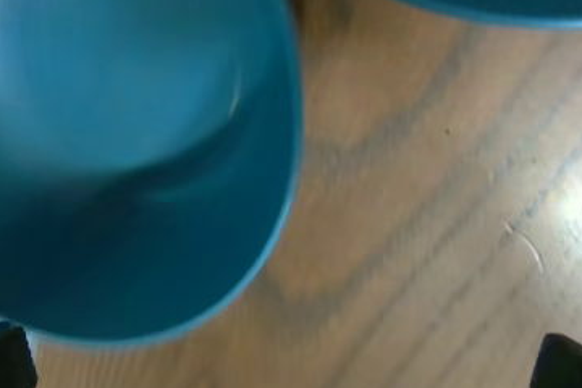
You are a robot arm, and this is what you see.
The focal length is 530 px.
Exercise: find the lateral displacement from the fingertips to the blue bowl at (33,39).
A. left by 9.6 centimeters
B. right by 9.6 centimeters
A. left by 9.6 centimeters
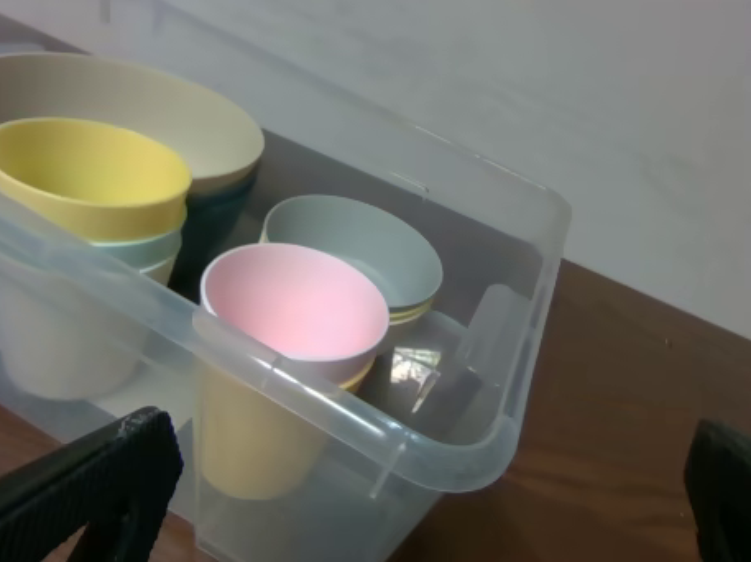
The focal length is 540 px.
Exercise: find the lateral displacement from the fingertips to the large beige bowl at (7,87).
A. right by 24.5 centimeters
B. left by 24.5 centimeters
B. left by 24.5 centimeters
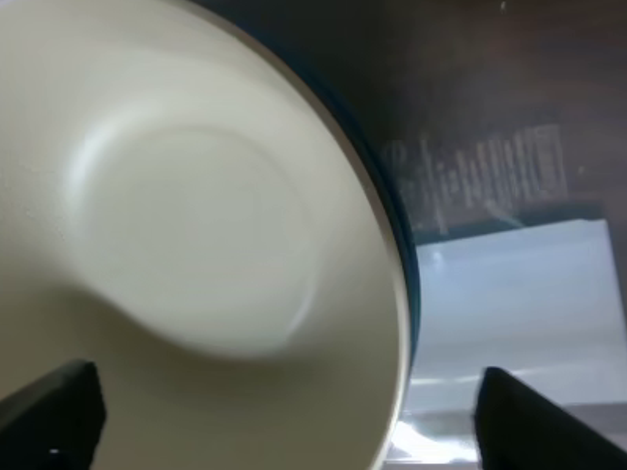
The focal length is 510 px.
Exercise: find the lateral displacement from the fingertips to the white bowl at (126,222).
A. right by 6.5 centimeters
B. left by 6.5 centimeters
B. left by 6.5 centimeters
